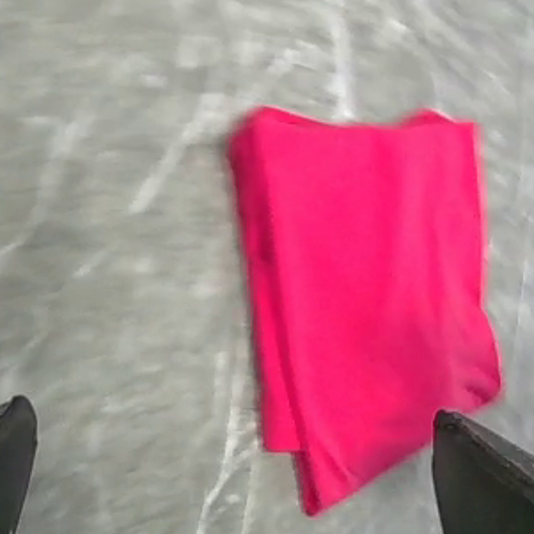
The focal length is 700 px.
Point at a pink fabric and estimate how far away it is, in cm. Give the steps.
Location: (361, 215)
Opposite edges: (351, 126), (384, 469)
Size in pixels = sqrt((384 - 351)^2 + (469 - 126)^2) = 345 px
Actual size: about 20.5 cm
Depth = focal length * actual size / size in pixels = 700 * 20.5 / 345 = 41.6 cm
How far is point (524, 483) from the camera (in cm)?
10.1
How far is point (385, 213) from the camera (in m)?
0.42
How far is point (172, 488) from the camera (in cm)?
34.0
